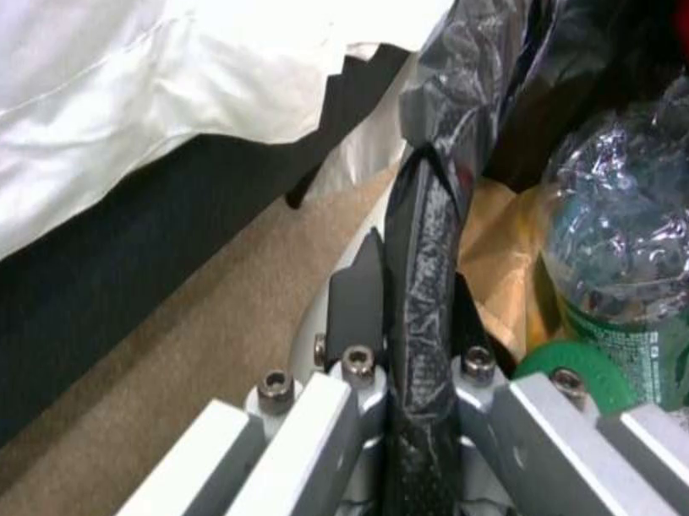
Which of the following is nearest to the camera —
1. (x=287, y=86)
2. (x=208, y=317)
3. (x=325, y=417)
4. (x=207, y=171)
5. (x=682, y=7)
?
(x=325, y=417)

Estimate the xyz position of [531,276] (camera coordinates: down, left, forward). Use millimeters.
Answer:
(6, -77, 167)

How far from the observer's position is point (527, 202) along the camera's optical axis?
176mm

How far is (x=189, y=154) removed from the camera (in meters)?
0.249

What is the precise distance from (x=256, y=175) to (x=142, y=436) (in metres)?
0.284

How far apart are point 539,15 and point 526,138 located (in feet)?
0.162

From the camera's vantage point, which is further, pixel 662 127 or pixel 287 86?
pixel 287 86

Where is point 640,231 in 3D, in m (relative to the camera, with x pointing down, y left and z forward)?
(-0.007, -0.102, 0.139)

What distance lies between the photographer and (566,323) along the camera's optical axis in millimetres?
152

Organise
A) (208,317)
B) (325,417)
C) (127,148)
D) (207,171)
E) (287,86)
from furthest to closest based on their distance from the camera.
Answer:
(208,317) > (207,171) > (287,86) > (127,148) > (325,417)

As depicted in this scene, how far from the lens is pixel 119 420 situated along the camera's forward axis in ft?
1.519

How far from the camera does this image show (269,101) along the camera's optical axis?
19.9 centimetres

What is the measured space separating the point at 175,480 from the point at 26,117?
0.112 metres

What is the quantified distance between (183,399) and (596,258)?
47.8cm

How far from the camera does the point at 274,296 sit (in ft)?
2.017

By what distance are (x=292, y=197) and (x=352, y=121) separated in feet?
0.664

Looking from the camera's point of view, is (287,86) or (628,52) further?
(287,86)

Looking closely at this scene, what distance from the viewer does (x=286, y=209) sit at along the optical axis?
677mm

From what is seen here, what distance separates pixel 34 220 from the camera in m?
0.151

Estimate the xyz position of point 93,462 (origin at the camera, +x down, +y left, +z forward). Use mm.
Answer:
(164, 268, 439)

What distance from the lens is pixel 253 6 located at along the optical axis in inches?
6.56

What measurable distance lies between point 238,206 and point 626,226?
11.25 inches

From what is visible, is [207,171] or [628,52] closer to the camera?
[628,52]
